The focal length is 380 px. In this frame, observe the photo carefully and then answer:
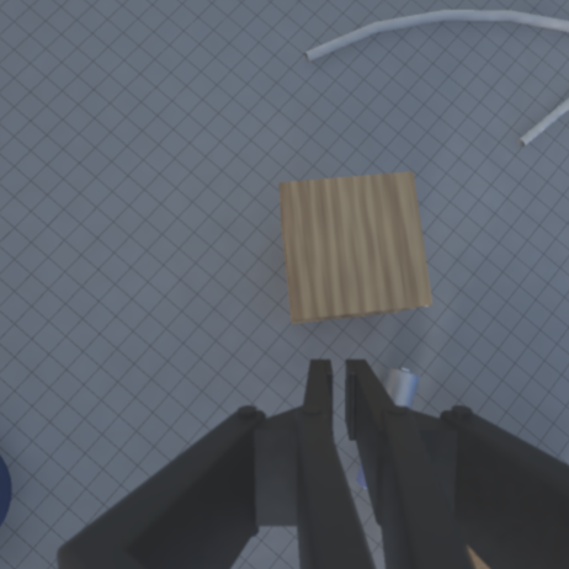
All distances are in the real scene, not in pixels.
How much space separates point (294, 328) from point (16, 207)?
13.6cm

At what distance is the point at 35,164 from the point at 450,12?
0.693 ft

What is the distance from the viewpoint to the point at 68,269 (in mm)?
175

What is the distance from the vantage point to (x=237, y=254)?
175mm

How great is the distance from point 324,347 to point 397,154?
3.90 inches

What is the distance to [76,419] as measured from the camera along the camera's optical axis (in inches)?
6.53

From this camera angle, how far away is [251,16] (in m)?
0.19

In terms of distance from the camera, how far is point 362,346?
0.555ft

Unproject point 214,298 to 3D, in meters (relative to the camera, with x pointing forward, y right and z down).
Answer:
(0.173, -0.031, 0.007)

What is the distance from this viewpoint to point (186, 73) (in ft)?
0.61

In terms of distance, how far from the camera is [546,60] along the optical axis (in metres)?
0.19

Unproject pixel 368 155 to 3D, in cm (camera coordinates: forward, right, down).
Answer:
(18.1, 4.1, -6.1)

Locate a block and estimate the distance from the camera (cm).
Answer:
(352, 246), 12.7 cm

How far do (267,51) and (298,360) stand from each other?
150 mm

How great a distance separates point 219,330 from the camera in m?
0.17
